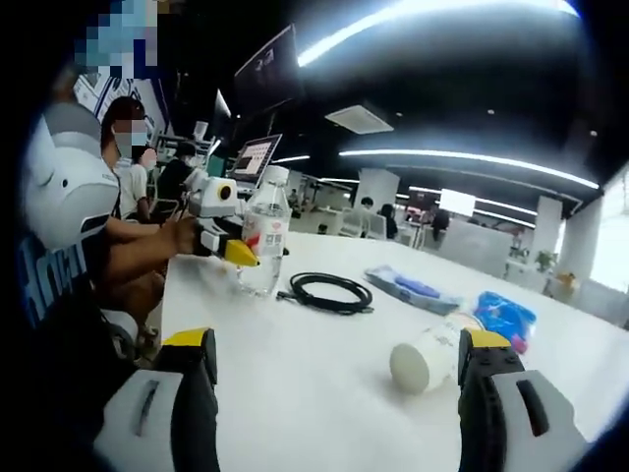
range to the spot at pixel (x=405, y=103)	2.61 m.
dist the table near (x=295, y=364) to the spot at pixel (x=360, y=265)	0.42 m.
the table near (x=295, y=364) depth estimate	0.17 m.
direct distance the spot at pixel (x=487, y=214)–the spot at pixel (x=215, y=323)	5.73 m.
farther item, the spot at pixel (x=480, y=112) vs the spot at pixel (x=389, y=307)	The spot at pixel (x=480, y=112).
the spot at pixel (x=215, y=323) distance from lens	0.19 m.
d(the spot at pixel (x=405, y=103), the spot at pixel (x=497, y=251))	2.76 m.
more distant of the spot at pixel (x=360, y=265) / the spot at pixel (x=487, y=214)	The spot at pixel (x=487, y=214).
